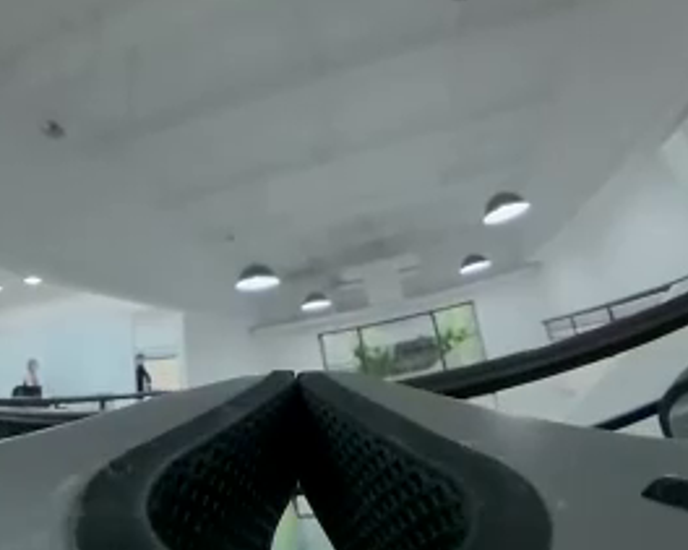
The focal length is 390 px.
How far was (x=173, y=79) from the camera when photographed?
8.878ft

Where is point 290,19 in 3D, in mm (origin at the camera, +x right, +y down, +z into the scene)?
(-347, -1836, 2434)

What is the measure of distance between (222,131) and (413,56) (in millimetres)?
1921

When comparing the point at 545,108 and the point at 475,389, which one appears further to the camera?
the point at 545,108

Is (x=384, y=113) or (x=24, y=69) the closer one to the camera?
(x=24, y=69)

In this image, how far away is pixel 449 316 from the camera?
6.933 m

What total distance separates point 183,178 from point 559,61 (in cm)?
422.7

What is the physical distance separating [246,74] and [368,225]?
11.543 ft

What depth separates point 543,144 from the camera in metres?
4.757

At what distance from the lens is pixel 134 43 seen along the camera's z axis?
2.254m

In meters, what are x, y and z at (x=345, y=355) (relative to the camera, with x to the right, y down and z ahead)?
(0.034, 1.378, 6.848)

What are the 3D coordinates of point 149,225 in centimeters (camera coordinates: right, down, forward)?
(-228.3, -52.3, 427.8)

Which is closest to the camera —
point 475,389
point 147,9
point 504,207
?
point 475,389

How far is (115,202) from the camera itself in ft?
12.206

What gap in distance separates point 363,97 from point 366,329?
4326 millimetres

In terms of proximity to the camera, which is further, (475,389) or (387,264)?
(387,264)

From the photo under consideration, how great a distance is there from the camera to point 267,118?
136.43 inches

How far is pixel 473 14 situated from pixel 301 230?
3.891 metres

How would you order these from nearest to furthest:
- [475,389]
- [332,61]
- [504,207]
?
[475,389]
[332,61]
[504,207]

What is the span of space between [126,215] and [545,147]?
5.242 m

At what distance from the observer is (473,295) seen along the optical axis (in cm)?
699.1

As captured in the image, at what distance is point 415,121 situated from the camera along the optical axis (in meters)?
3.952

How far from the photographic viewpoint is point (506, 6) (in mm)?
2674
